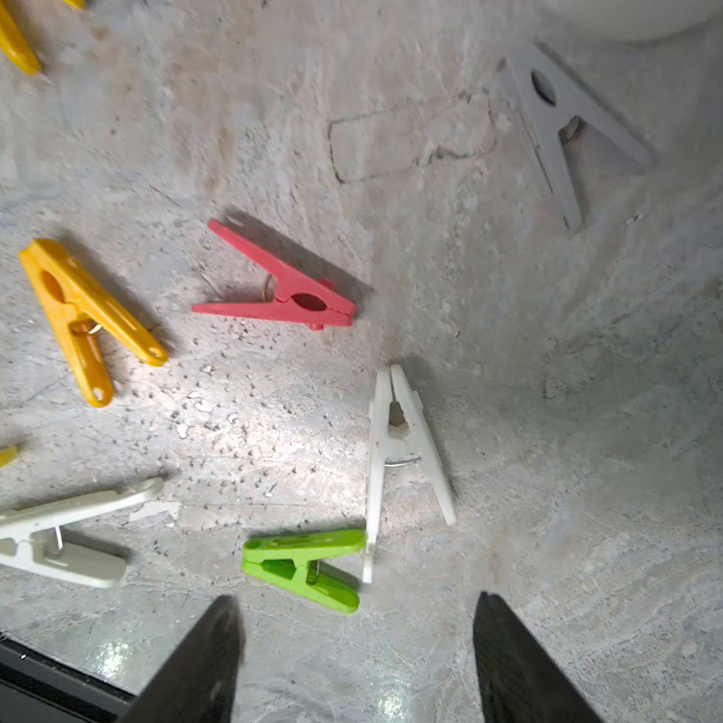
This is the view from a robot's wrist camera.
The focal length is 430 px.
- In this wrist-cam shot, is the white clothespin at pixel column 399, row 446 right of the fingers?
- yes
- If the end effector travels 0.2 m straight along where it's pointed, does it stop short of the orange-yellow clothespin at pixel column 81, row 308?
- no
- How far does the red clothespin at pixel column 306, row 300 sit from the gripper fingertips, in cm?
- 9.4 cm
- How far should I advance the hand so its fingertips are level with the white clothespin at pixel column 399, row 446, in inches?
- 2.9 in
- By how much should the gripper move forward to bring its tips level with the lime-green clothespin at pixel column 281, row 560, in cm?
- 6.2 cm
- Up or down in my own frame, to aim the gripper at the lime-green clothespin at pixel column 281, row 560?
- down
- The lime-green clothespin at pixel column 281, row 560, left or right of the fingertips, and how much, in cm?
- 2.8 cm to the left
